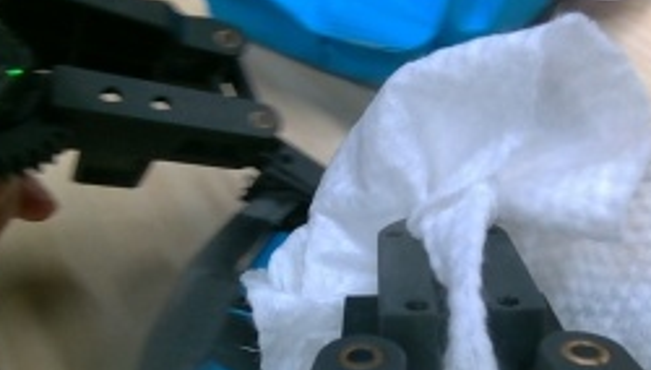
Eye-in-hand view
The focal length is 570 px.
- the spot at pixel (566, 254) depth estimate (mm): 94
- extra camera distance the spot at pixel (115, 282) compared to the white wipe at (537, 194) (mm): 83
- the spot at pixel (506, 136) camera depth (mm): 99
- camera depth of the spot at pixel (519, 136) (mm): 99
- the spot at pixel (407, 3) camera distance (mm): 173
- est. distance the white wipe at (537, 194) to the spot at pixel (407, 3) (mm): 97
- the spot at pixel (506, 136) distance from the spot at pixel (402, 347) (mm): 47
